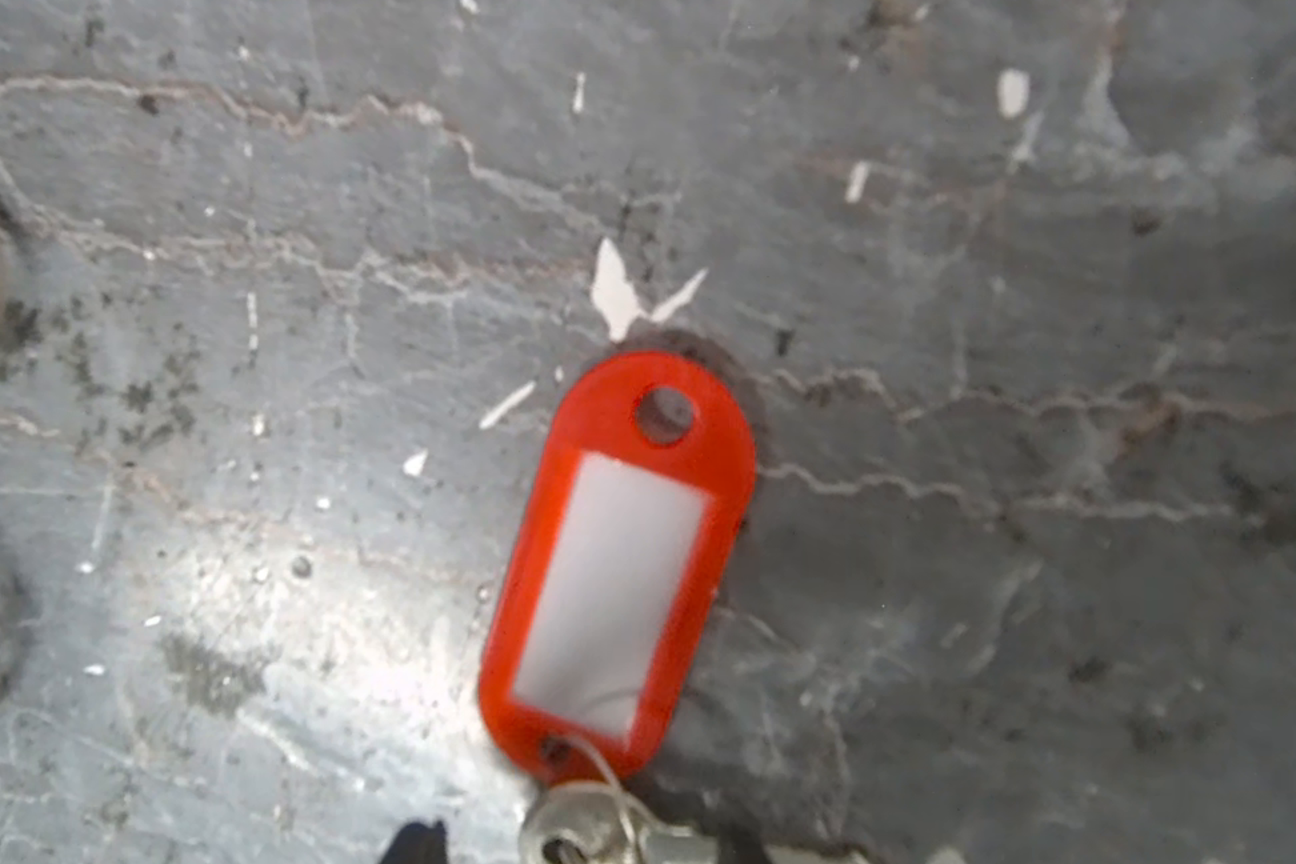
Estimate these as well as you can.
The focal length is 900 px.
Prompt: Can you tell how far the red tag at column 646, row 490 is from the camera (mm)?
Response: Around 97 millimetres

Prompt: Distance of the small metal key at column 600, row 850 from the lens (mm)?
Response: Around 105 millimetres

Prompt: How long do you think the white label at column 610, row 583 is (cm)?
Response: Around 3.0 centimetres

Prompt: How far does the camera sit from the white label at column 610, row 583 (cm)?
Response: Around 10.0 centimetres

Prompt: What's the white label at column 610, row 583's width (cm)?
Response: Around 1.4 centimetres

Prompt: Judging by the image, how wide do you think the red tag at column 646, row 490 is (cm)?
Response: Around 2.2 centimetres

